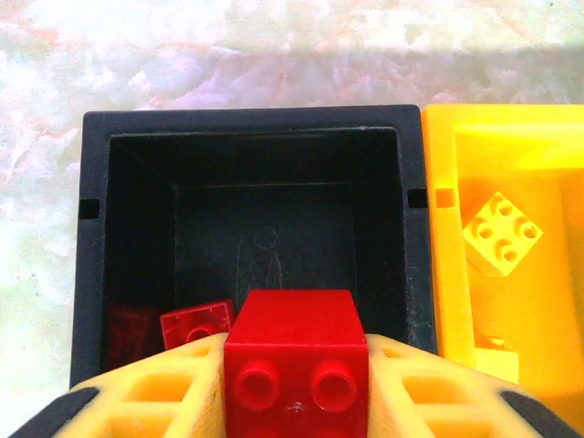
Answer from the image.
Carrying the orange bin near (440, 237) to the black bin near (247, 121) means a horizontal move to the left in the frame.
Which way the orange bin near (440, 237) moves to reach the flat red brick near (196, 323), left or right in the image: left.
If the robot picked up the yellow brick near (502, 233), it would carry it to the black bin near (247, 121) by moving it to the left in the frame.
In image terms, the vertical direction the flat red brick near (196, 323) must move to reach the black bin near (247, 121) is up.
